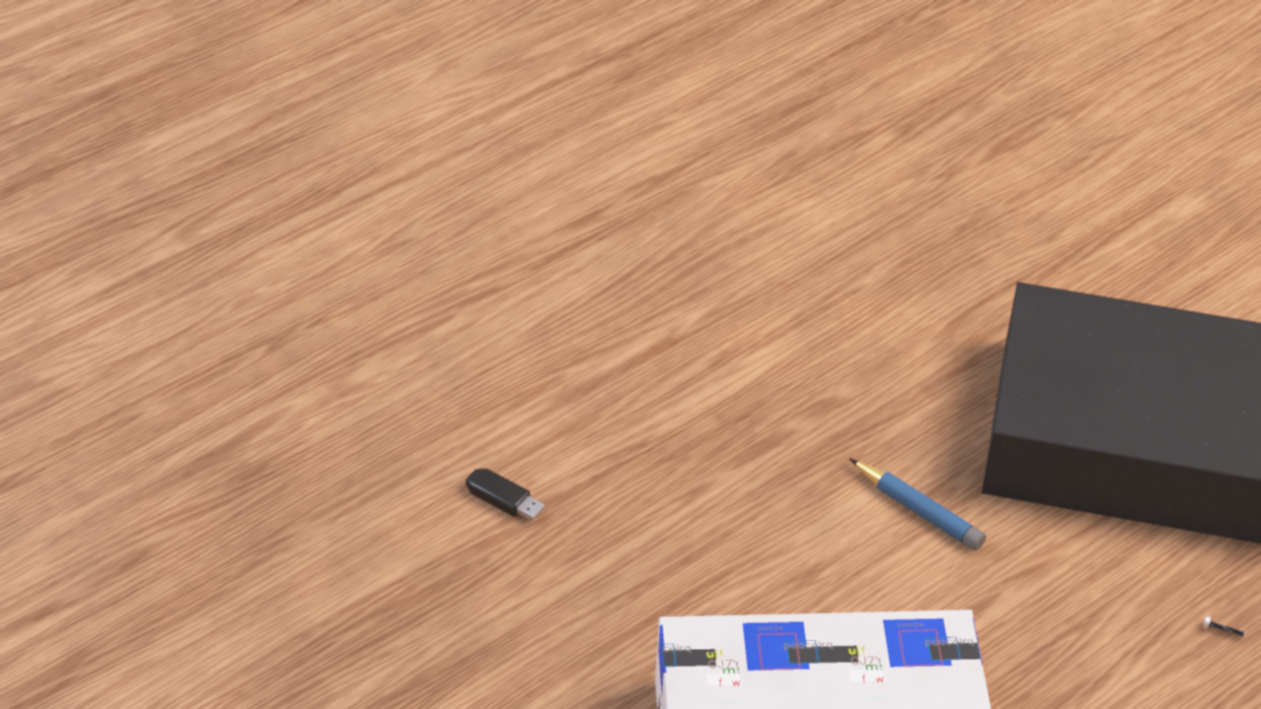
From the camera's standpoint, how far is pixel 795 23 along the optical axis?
1796 millimetres

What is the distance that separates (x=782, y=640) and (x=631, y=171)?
0.457 meters

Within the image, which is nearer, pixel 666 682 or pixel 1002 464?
pixel 666 682

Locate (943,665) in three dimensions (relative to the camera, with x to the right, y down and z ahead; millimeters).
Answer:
(166, 165, 1312)

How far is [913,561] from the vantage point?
1.438 meters

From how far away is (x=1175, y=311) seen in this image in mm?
1514

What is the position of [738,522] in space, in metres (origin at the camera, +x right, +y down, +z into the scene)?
(0.064, 0.099, 1.456)

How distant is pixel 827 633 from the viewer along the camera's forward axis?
4.346 feet

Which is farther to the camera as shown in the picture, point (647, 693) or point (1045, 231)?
point (1045, 231)

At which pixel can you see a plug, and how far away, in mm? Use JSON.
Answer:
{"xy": [503, 493], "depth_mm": 1453}

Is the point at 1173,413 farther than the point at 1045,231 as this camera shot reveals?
No

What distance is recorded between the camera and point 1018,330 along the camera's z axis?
59.00 inches

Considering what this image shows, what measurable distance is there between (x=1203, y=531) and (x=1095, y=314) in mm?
149

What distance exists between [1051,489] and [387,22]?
622 millimetres

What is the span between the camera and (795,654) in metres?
1.314

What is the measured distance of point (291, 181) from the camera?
1.658 m

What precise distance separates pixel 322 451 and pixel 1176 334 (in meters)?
0.522

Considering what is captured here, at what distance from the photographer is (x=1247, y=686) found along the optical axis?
1381mm
